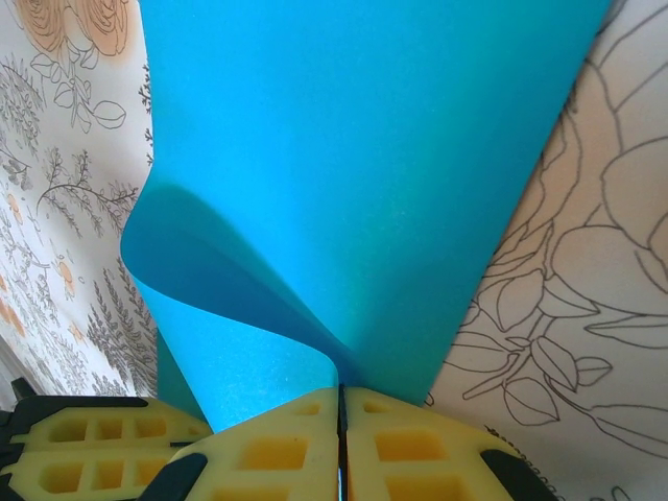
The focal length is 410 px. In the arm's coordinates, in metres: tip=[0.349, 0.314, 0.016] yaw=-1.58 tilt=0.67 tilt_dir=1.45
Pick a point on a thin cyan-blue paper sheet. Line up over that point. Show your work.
Thin cyan-blue paper sheet: pixel (349, 145)
Going straight down, the gripper lands at: (351, 396)
Gap right in the image ≈ 0.001 m
Gap up in the image ≈ 0.058 m
Image right, in the arm's axes = (cos(yaw), sin(yaw)) = (cos(-1.58), sin(-1.58)) = (-0.009, -1.000)
Image up, in the arm's axes = (-sin(yaw), cos(yaw)) = (1.000, -0.009)
Move = gap right × image right + gap up × image up = 0.001 × (-0.009, -1.000) + 0.058 × (1.000, -0.009) = (0.058, -0.002) m
Goal = tip + move = (0.349, 0.314) + (0.058, -0.002) = (0.407, 0.312) m
Distance to move = √(0.058² + (-0.002)²) = 0.058 m
Already lined up (within 0.02 m)? 0.058 ≥ 0.02, so no
